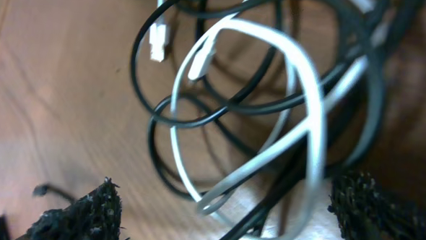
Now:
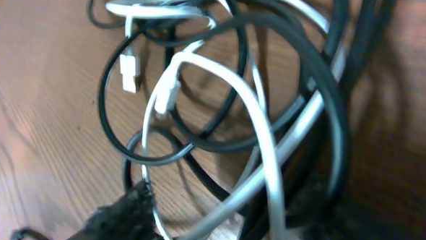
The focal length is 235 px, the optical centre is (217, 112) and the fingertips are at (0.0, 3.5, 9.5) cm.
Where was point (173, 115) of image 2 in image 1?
[204, 81]
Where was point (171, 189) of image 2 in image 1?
[195, 152]
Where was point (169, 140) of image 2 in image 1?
[197, 107]
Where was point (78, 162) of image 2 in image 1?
[101, 126]
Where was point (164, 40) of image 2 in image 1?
[196, 12]
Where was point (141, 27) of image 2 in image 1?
out of view
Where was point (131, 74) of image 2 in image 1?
[161, 43]
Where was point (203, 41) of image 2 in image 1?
[238, 14]
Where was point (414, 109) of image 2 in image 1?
out of view
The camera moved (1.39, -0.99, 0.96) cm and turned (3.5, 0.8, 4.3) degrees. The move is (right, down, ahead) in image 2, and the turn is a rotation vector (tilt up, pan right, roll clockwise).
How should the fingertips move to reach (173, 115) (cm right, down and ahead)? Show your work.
In image 1: (204, 81)
Lens distortion: small
With the camera's turn undone = (204, 81) rotated by (-3.5, -0.8, -4.3) degrees = (199, 97)
Parallax in x = 199 − 173 = 26 px
Pixels from centre = 199 − 217 = -18 px
Depth = (focal length × move right − pixels from centre × move ahead) ÷ parallax = (235 × 1.39 − (-18) × 0.96) ÷ 26 = (326.65 − (-17.28)) ÷ 26 = 343.93 ÷ 26 = 13.2 cm
Right of the camera = (x − centre x) × depth ÷ focal length = (173 − 217) × 13.2 ÷ 235 = -2.5 cm
Down from the camera = (y − centre y) × depth ÷ focal length = (115 − 112) × 13.2 ÷ 235 = 0.2 cm
From the fingertips = (right, down, depth) − fingertips = (-2.5, 0.2, 13.2) − (0.0, 3.5, 9.5) = (-2.5, -3.3, 3.7) cm
Between the fingers? no
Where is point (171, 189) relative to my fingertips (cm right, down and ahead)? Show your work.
In image 1: (195, 152)
Lens distortion: small
With the camera's turn undone = (195, 152) rotated by (-3.5, -0.8, -4.3) degrees = (195, 169)
Parallax in x = 195 − 171 = 24 px
Pixels from centre = 195 − 217 = -22 px
Depth = (focal length × move right − pixels from centre × move ahead) ÷ parallax = (235 × 1.39 − (-22) × 0.96) ÷ 24 = (326.65 − (-21.12)) ÷ 24 = 347.77 ÷ 24 = 14.5 cm
Right of the camera = (x − centre x) × depth ÷ focal length = (171 − 217) × 14.5 ÷ 235 = -2.8 cm
Down from the camera = (y − centre y) × depth ÷ focal length = (189 − 112) × 14.5 ÷ 235 = 4.8 cm
From the fingertips = (right, down, depth) − fingertips = (-2.8, 4.8, 14.5) − (0.0, 3.5, 9.5) = (-2.8, 1.3, 5.0) cm
Between the fingers? no
